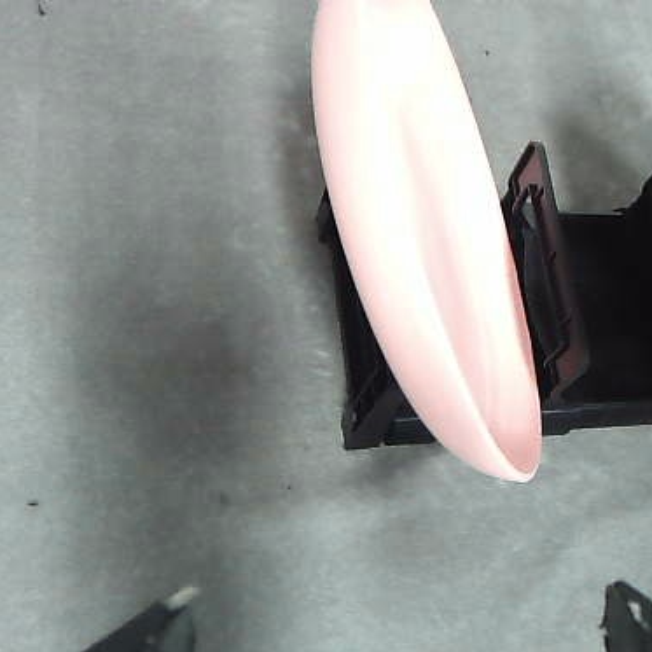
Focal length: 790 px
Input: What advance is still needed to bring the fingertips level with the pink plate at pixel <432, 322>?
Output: Approx. 4.5in.
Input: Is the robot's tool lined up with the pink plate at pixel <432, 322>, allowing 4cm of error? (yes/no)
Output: yes
